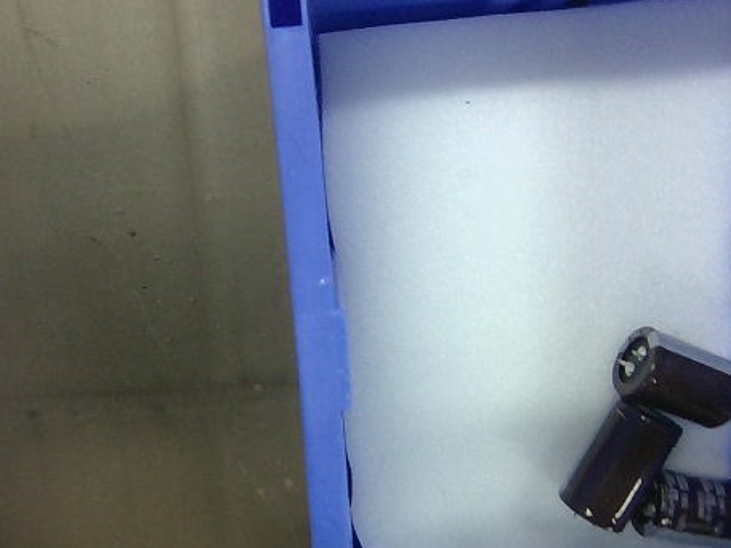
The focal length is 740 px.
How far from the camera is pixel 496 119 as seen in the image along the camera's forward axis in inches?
12.28

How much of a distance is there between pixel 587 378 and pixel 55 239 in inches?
9.58

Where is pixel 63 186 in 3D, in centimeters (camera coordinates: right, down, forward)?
(-13.2, -3.8, 31.9)

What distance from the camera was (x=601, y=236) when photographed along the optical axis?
1.056 feet

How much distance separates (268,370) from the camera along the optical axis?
337 millimetres

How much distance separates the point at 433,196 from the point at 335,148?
4.6cm

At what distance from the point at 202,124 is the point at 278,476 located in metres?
0.164

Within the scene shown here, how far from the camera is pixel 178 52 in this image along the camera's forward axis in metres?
0.314

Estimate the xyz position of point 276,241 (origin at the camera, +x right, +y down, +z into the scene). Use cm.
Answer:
(-4.0, -1.5, 32.8)

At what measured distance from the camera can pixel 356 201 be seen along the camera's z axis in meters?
0.314

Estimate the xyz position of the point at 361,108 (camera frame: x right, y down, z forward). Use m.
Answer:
(-0.002, -0.068, 0.307)

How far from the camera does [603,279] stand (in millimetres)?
325

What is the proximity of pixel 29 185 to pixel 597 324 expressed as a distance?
0.255m

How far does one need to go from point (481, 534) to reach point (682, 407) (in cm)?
10.5

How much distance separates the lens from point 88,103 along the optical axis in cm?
31.5

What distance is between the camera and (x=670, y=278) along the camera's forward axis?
325 millimetres

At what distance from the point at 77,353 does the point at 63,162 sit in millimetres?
85

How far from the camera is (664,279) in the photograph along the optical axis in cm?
32.5
